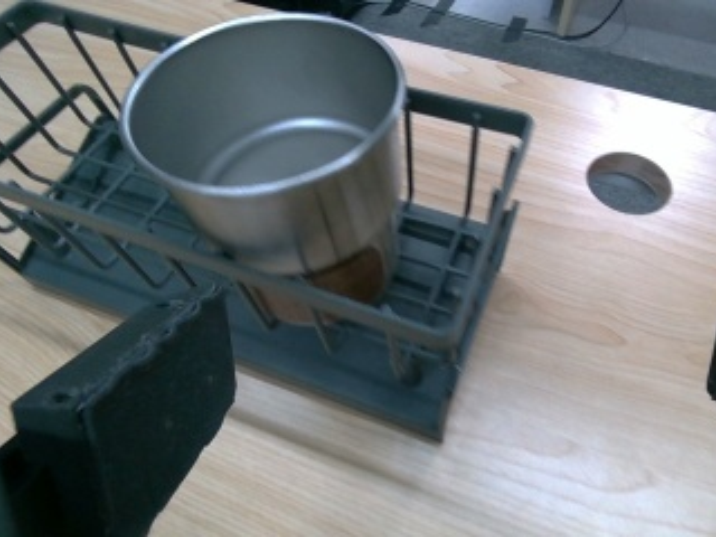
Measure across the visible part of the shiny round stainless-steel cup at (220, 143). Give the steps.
Physical span ~ 7.7 cm
Edge pixels: (123, 141), (396, 147)
Apparent span = sqrt((396 - 123)**2 + (147 - 141)**2) = 273 px
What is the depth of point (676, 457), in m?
0.206
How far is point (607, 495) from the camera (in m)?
0.198
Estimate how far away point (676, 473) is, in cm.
20.2
